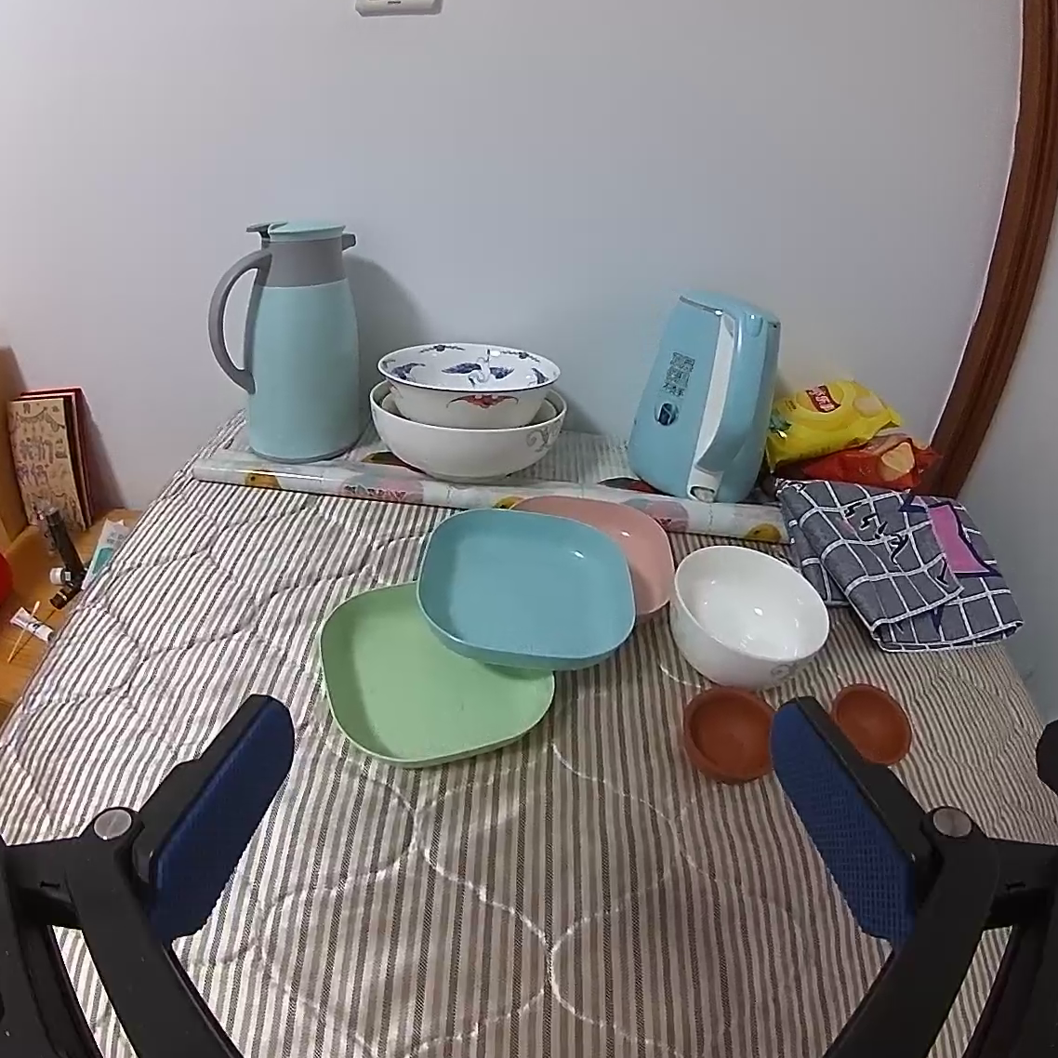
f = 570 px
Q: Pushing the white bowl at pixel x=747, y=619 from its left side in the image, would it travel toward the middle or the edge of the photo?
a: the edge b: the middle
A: a
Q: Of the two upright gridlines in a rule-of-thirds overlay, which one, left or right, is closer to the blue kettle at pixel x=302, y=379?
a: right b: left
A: b
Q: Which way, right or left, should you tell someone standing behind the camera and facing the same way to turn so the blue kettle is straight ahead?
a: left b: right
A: a
